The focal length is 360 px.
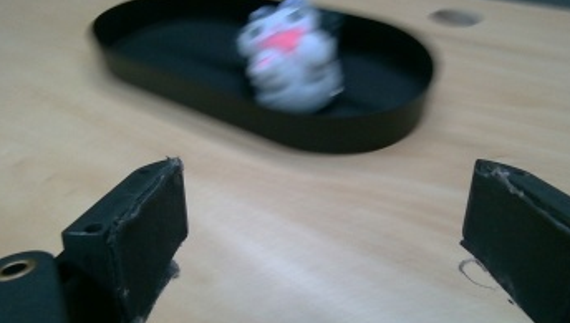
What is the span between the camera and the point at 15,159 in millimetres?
227

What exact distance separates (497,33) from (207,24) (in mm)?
294

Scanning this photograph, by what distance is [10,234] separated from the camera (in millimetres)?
184

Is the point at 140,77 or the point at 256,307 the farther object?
the point at 140,77

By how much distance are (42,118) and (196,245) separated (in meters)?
0.171

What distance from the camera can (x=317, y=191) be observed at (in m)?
0.200

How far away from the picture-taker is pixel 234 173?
0.696 feet

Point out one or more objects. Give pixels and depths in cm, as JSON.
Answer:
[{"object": "toy", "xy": [290, 48], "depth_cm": 23.2}]

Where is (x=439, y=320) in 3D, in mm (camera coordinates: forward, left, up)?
(144, -63, -65)

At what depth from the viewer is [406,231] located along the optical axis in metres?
0.178

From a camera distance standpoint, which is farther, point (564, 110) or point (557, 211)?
point (564, 110)

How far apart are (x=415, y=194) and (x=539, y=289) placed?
0.419ft

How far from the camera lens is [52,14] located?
41.4 centimetres

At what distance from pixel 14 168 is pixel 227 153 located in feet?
0.421

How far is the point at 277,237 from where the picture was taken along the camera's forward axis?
177 millimetres

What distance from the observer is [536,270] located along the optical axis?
71mm

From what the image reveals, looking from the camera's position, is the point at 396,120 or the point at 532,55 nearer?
the point at 396,120

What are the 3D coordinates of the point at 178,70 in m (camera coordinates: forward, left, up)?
(0.303, 0.089, 0.076)
